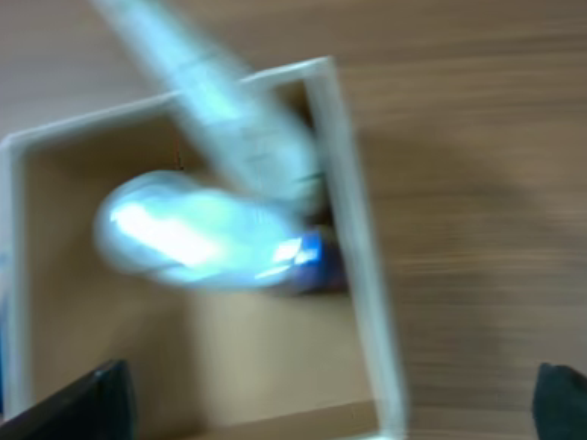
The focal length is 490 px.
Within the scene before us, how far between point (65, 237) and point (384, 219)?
20.3 centimetres

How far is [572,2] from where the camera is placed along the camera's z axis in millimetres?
323

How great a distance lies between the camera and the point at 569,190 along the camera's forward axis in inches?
11.93

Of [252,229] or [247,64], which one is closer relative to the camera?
[252,229]

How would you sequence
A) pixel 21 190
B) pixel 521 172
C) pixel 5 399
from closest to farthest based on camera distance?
1. pixel 21 190
2. pixel 521 172
3. pixel 5 399

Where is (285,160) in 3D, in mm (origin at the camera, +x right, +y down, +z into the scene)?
(-3, -30, 245)

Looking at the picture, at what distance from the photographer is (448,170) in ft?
1.068

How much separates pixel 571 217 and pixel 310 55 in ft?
0.712

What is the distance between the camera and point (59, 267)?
316 millimetres

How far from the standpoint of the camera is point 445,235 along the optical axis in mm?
319

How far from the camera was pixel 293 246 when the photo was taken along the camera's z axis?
0.795 ft

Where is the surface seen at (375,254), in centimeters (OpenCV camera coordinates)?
(5.6, 2.3, 32.8)

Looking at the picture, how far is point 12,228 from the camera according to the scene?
0.284 meters

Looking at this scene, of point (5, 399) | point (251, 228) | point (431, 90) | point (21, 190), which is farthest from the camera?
point (5, 399)

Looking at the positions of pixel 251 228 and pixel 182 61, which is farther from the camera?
pixel 251 228

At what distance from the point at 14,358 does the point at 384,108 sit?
10.61 inches

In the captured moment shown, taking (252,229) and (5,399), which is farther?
(5,399)

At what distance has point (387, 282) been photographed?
32.2 centimetres

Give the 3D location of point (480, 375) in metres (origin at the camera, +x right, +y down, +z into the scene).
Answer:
(0.117, 0.097, 0.298)

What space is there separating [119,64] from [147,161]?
0.117 meters

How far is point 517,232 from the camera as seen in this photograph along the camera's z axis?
12.08 inches

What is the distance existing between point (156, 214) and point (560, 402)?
0.154m

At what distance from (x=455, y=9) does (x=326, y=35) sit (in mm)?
97
